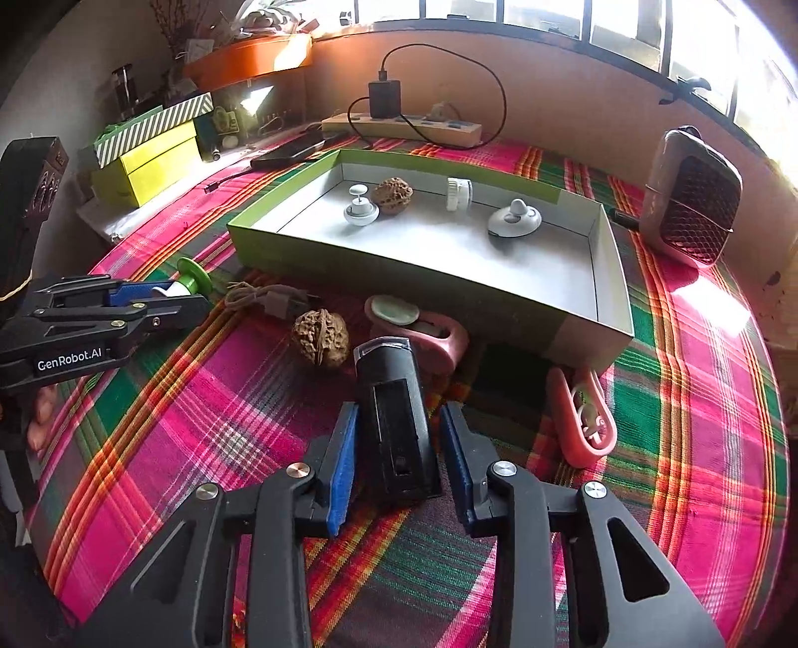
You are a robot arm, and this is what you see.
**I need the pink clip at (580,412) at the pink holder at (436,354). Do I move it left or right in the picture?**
left

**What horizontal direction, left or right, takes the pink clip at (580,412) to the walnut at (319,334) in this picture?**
left

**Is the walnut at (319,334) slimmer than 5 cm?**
Yes.

